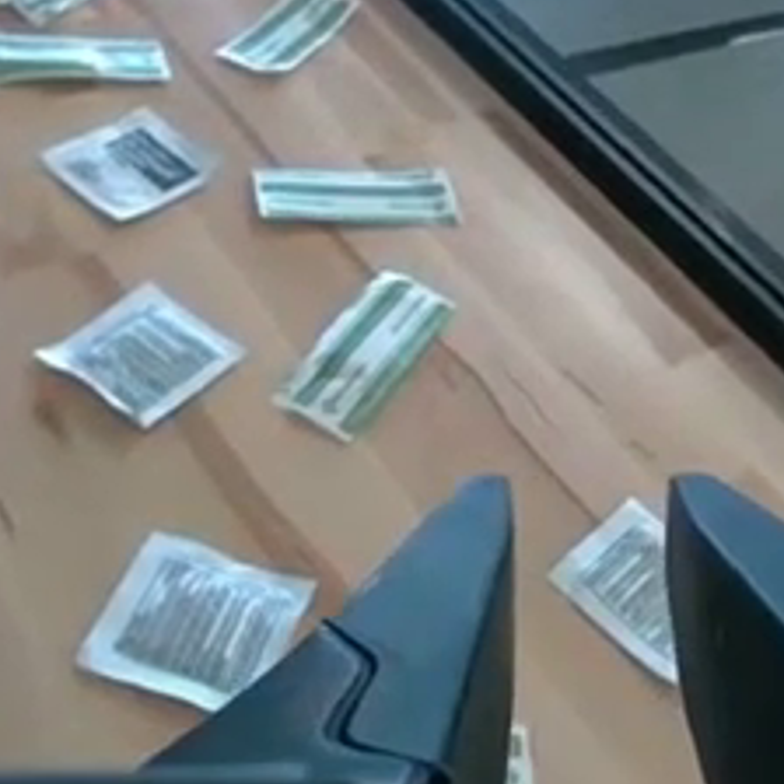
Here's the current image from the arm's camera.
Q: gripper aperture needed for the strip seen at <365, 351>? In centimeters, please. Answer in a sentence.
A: Edge to edge, the strip seen at <365, 351> spans 3.5 centimeters.
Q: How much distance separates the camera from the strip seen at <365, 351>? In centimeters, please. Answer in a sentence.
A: The camera is separated from the strip seen at <365, 351> by 44.2 centimeters.
